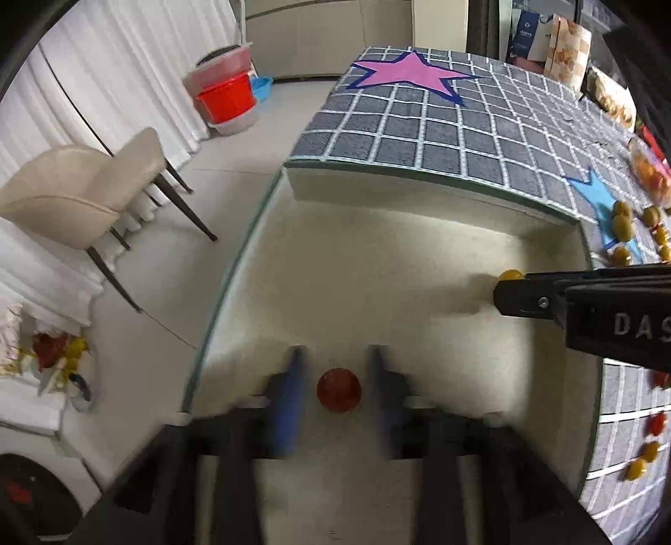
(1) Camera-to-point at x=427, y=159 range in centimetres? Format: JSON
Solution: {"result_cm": 18.8}
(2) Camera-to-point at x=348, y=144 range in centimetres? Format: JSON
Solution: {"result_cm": 20.6}
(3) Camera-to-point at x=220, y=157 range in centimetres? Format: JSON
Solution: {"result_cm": 113.1}
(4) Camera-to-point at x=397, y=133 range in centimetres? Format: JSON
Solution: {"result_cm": 20.7}
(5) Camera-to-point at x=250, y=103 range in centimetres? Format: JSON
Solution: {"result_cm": 112.1}
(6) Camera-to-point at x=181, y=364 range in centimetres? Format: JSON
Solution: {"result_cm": 71.5}
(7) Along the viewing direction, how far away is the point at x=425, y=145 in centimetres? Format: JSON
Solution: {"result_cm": 19.6}
